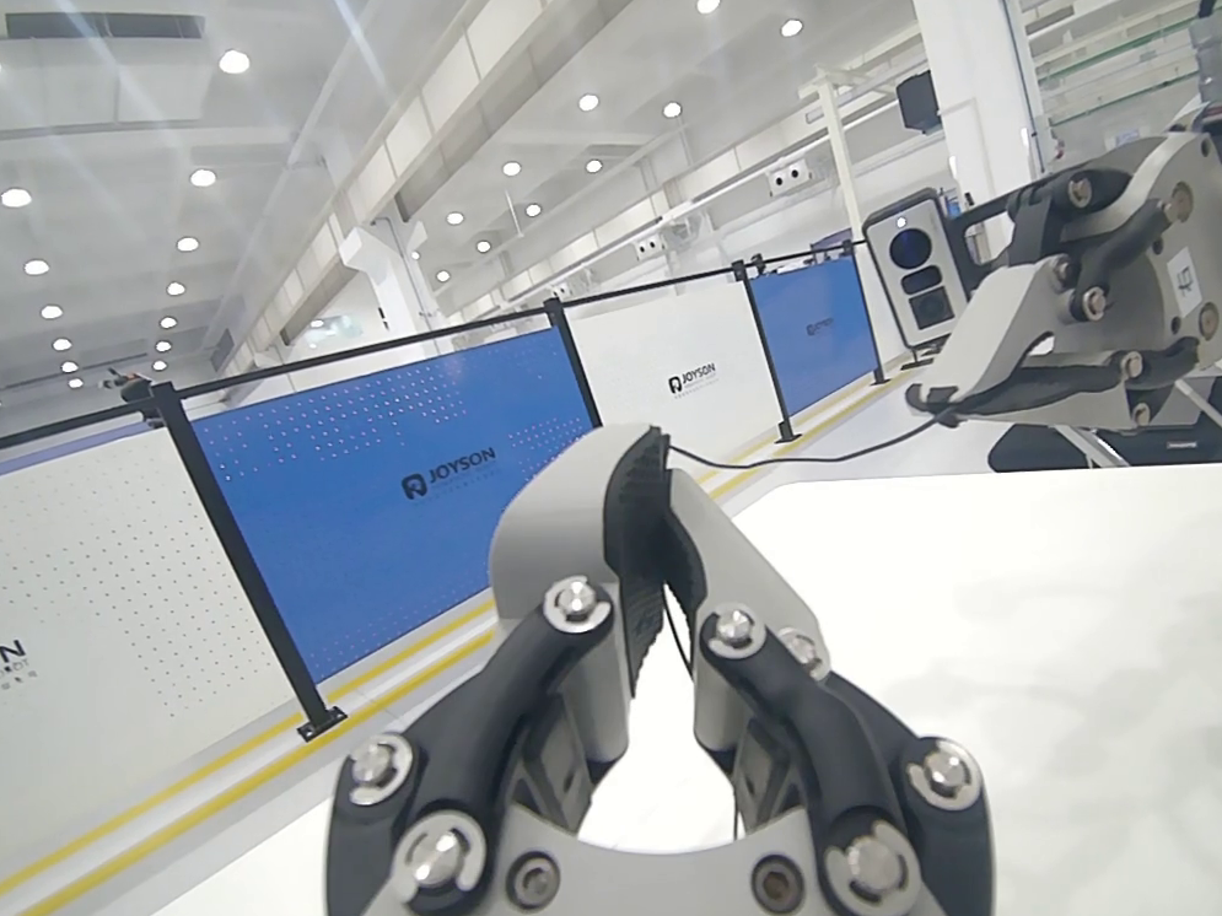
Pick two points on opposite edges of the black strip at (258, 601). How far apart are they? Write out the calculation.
Real size ≈ 114.4 cm
Endpoints: (151, 393), (325, 730)
Size in the image = √((325 - 151)² + (730 - 393)²) = 379 px
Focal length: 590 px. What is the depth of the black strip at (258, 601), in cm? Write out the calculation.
Distance from the camera = focal length · real size / size in the image = 590 · 114.4 / 379 = 178.1 cm
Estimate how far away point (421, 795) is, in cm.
6.9
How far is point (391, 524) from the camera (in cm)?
207.0
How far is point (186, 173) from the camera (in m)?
4.75
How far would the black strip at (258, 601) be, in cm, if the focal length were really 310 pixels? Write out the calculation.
Distance from the camera = focal length · real size / size in the image = 310 · 114.4 / 379 = 93.6 cm
